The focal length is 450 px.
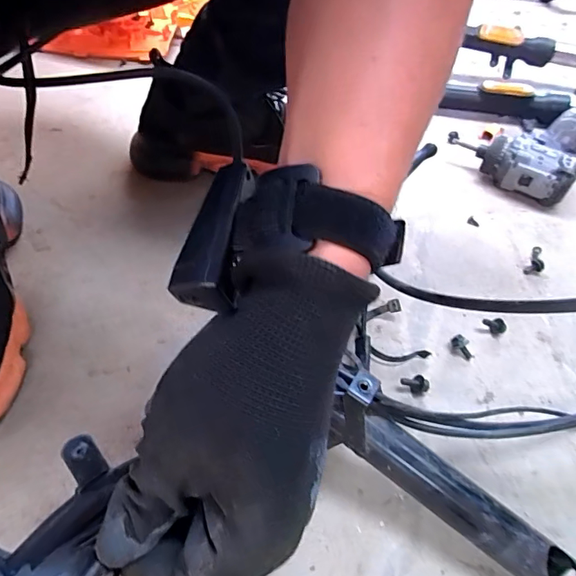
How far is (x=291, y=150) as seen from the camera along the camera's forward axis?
0.611 ft

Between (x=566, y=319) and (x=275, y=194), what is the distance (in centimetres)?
38.1

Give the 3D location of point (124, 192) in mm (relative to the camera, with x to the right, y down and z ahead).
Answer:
(-182, -105, 503)

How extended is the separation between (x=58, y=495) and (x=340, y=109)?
28.3 cm

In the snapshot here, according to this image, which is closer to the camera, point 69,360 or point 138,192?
point 69,360

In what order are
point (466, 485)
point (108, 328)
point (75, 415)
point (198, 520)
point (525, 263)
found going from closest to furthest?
point (198, 520) < point (466, 485) < point (75, 415) < point (108, 328) < point (525, 263)

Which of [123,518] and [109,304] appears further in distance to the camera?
[109,304]

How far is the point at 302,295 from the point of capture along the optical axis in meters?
0.159

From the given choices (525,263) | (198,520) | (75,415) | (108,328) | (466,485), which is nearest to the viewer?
(198,520)

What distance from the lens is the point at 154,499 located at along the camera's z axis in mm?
168

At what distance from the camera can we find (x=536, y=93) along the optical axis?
26.31 inches

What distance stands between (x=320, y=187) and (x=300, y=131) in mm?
29

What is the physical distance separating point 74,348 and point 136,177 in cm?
23.8

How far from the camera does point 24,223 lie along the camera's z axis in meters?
0.444

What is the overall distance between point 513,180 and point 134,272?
0.448 m

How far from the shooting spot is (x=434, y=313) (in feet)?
1.395

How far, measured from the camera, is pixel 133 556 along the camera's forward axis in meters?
0.175

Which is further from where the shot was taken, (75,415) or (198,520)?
(75,415)

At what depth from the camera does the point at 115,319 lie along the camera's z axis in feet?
1.251

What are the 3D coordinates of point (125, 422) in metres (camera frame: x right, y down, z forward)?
(-0.115, 0.095, 0.322)

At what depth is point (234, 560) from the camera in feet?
0.516

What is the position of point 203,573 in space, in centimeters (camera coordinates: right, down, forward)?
(-3.0, 10.1, 16.1)

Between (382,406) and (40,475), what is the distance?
22.4 centimetres
